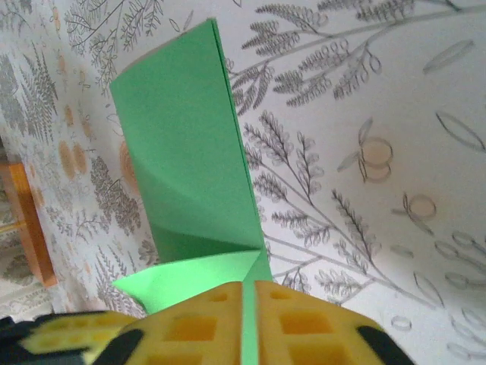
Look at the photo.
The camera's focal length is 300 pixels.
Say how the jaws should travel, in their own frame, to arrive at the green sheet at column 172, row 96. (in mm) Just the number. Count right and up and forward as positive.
-38, +47, +88
